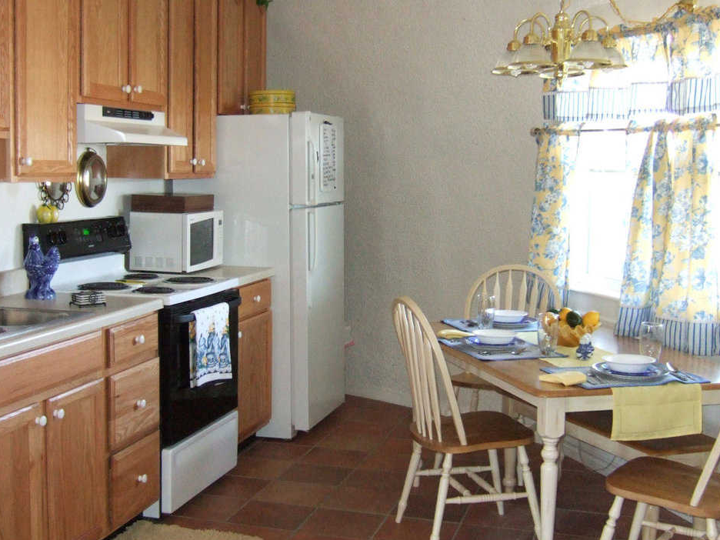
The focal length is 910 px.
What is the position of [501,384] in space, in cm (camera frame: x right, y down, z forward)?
(49, 40, 317)

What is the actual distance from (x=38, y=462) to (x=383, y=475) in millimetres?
1752

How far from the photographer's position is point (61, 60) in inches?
128

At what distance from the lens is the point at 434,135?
4945mm

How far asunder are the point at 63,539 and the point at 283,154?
2178mm

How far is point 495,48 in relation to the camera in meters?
4.68

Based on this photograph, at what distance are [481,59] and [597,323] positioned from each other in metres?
1.83

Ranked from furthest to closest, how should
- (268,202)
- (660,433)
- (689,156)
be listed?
(268,202)
(689,156)
(660,433)

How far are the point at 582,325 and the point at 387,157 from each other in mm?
1997

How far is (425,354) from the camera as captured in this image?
3188 millimetres

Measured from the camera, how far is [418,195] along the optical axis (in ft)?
16.5

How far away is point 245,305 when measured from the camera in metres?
4.21

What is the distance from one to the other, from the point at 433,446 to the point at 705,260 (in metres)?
1.26

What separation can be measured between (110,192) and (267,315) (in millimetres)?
958

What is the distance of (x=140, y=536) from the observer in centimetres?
334

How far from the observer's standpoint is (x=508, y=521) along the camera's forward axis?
3.59m

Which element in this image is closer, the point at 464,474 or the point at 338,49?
the point at 464,474

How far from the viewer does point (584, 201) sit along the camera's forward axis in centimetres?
448

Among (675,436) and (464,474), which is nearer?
(675,436)

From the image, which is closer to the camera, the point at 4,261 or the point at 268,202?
the point at 4,261

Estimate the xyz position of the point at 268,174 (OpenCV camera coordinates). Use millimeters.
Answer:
(-448, -470, 4440)

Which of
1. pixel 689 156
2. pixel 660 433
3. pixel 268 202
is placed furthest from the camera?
pixel 268 202

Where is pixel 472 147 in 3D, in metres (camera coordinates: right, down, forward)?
(0.59, -0.64, 4.80)
